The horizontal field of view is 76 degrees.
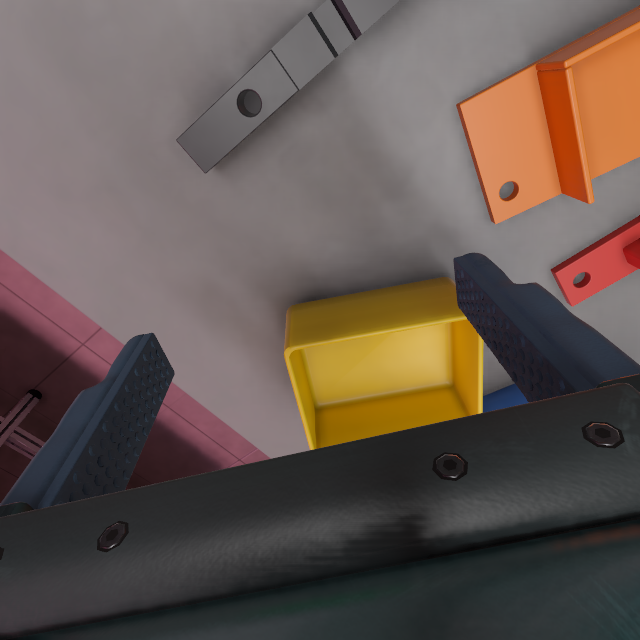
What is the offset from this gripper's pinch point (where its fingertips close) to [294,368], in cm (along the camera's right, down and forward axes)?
(-0.8, 2.6, 6.2)

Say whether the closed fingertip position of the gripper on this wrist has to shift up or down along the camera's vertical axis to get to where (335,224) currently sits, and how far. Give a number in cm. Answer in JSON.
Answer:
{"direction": "up", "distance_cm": 5.1}

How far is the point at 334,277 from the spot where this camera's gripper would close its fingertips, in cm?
8.9

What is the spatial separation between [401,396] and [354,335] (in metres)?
0.092

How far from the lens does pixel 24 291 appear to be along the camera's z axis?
114.4 cm

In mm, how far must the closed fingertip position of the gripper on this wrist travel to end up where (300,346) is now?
52

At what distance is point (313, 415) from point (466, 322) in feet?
0.362

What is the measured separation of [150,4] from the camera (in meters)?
0.173

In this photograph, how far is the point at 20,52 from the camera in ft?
0.589

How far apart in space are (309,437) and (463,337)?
0.339 feet

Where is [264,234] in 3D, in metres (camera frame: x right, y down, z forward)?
(-0.030, -0.047, 0.224)

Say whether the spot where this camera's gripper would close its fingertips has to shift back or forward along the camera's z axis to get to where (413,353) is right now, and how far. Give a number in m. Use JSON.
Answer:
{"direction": "forward", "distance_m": 0.108}

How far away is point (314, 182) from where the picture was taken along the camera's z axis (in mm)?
211

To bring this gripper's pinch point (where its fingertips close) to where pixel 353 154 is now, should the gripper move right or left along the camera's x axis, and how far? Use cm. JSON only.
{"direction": "right", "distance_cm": 2.2}

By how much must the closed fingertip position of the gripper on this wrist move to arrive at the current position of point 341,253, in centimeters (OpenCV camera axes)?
(1.7, -3.7, 7.8)

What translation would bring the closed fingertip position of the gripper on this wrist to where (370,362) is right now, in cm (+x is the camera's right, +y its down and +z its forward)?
(3.8, 2.8, 11.1)

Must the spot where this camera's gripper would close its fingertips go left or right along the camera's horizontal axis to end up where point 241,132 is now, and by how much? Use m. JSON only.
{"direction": "left", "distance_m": 0.029}

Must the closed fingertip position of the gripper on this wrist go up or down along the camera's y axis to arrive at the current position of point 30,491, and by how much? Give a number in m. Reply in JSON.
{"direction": "down", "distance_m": 0.039}

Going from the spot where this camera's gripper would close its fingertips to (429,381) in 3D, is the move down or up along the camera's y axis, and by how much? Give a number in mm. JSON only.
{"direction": "down", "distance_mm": 41}

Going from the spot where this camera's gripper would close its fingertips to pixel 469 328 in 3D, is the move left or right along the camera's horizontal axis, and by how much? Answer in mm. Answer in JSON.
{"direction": "right", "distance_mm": 84}
